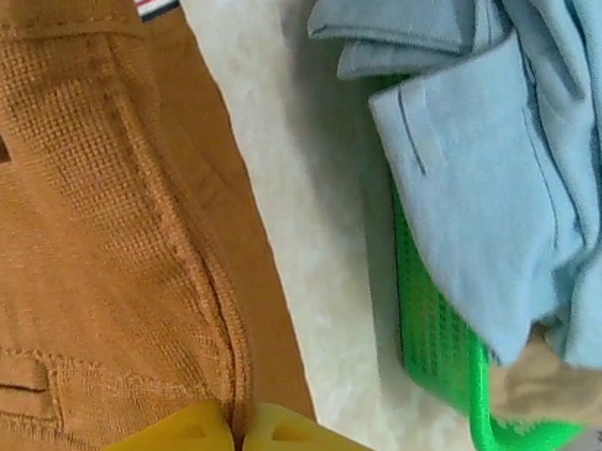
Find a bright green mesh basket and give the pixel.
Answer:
(433, 352)

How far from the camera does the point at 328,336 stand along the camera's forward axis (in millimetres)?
424

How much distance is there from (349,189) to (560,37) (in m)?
0.17

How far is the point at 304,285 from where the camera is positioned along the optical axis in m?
0.40

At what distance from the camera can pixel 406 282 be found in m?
0.44

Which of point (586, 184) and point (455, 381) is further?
point (455, 381)

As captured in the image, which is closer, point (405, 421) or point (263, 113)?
point (263, 113)

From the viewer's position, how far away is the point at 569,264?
0.38m

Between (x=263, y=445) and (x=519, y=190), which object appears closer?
(x=263, y=445)

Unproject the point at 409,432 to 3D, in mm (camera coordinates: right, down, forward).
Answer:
(91, 175, 498)

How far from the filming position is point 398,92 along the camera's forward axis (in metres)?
0.30

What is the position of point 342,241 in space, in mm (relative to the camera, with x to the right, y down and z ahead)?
(29, 12, 423)

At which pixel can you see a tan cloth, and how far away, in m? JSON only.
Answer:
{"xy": [595, 390], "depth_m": 0.481}

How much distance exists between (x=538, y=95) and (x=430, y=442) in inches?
13.04

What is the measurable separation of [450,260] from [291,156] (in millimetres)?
122

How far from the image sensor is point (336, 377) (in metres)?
0.43

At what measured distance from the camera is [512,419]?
0.45m

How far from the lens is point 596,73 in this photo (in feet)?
0.99
